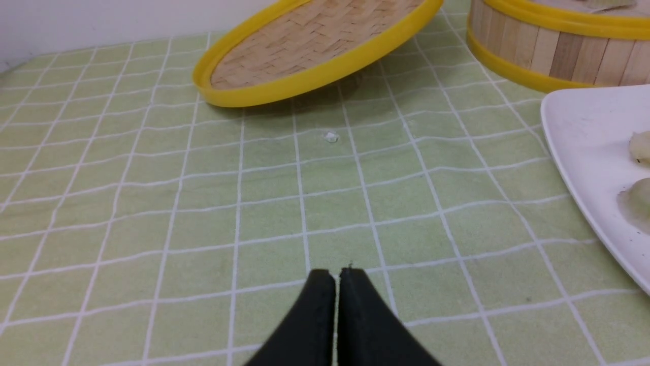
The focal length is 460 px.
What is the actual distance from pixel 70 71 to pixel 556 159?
535 millimetres

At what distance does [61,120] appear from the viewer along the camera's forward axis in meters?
0.466

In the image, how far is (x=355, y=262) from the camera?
29.4 cm

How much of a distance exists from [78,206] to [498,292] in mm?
314

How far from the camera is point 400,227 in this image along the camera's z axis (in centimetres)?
31.2

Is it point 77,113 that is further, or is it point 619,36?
point 77,113

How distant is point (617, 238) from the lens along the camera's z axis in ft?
0.917

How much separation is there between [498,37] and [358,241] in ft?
0.833

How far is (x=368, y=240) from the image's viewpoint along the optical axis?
0.307 m

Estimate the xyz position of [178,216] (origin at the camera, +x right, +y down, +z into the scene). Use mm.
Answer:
(-111, 20, 342)

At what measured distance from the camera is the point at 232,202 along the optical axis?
34.8 centimetres

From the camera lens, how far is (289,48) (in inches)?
19.96

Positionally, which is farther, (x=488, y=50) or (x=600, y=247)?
(x=488, y=50)

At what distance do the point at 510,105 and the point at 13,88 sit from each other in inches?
21.46

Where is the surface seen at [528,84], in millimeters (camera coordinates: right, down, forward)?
(184, -96, 421)

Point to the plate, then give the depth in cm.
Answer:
[584,137], 35.0 cm

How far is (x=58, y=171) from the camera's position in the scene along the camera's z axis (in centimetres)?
40.1

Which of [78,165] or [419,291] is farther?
[78,165]
